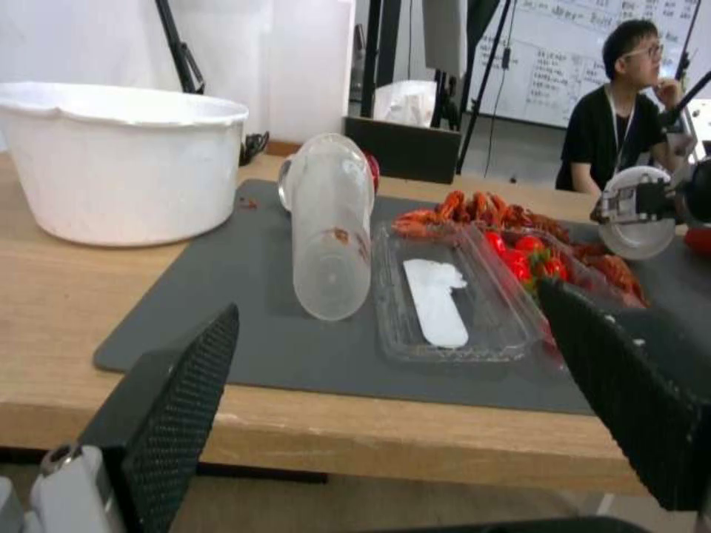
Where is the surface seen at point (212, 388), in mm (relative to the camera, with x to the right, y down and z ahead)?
(-40, 25, 100)

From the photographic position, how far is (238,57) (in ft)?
2.449

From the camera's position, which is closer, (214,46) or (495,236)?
(495,236)

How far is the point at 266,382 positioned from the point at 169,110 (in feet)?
1.266

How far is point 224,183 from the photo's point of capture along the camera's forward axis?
14.94 inches

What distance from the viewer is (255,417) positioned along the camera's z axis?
0.641ft

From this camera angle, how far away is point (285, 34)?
2.285ft

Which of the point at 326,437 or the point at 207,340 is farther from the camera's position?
the point at 326,437

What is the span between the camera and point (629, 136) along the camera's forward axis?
5.805 ft

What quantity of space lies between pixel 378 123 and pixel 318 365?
519 millimetres

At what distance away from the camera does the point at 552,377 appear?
0.251 metres

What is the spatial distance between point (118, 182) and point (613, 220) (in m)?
0.541

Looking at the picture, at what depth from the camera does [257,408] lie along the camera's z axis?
0.661ft

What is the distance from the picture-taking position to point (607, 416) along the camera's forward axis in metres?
0.087

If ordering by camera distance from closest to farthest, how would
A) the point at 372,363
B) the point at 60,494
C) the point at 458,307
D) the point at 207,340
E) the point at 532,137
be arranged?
the point at 60,494 < the point at 207,340 < the point at 372,363 < the point at 458,307 < the point at 532,137

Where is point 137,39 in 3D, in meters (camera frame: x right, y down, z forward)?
(-0.443, -0.354, 0.728)

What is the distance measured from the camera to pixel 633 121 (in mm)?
1756

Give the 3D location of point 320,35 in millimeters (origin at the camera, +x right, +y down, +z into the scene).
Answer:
(-66, -343, 697)

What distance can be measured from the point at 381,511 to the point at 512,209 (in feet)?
2.694

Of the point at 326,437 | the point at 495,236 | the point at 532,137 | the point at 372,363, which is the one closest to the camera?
the point at 326,437

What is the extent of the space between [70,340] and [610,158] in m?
2.197

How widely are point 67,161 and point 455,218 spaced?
0.415m

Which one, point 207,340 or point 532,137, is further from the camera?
point 532,137
